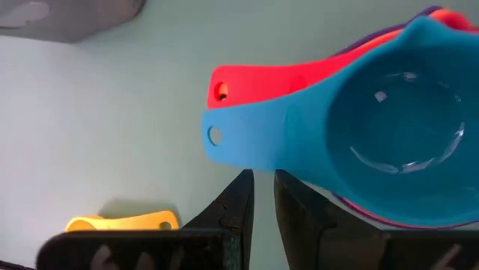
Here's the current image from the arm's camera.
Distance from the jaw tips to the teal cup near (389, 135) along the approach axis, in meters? 0.014m.
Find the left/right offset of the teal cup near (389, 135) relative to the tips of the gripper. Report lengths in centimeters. Right: 6.2cm.
